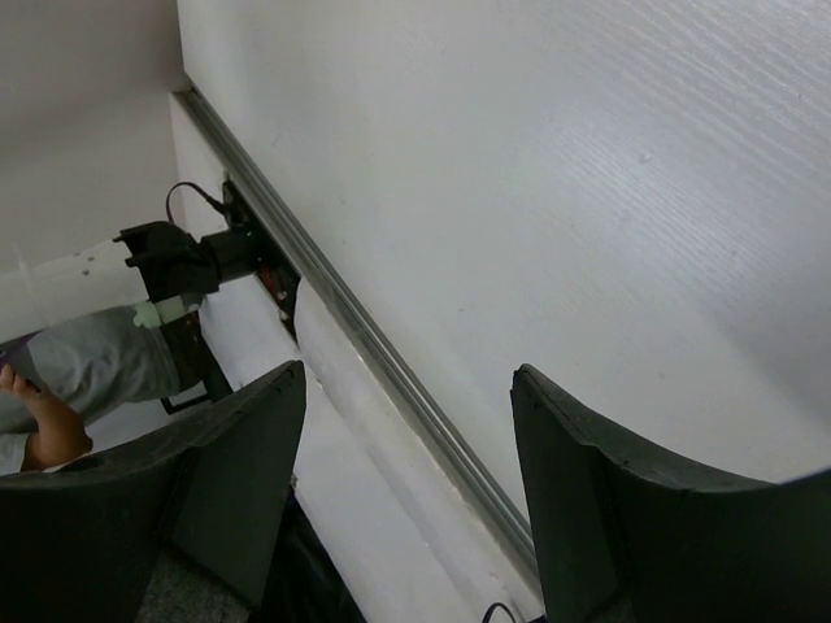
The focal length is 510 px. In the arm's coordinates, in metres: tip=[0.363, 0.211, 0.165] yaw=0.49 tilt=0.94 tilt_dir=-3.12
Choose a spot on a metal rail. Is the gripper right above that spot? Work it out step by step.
Metal rail: pixel (377, 351)
Where the gripper would land: (668, 251)
Offset right in the picture ≈ -0.260 m
Offset up in the picture ≈ -0.188 m
Picture right, in the arm's axes = (cos(yaw), sin(yaw)) = (cos(0.49), sin(0.49)) = (0.882, 0.471)
Picture up, in the arm's axes = (-sin(yaw), cos(yaw)) = (-0.471, 0.882)
Move = offset right × picture right + offset up × picture up = -0.260 × (0.882, 0.471) + (-0.188) × (-0.471, 0.882) = (-0.141, -0.288) m
Goal = tip + move = (0.363, 0.211) + (-0.141, -0.288) = (0.222, -0.077) m
Length of the move = √((-0.141)² + (-0.288)²) = 0.321 m
Lined up (within 0.02 m)? 0.321 ≥ 0.02, so no
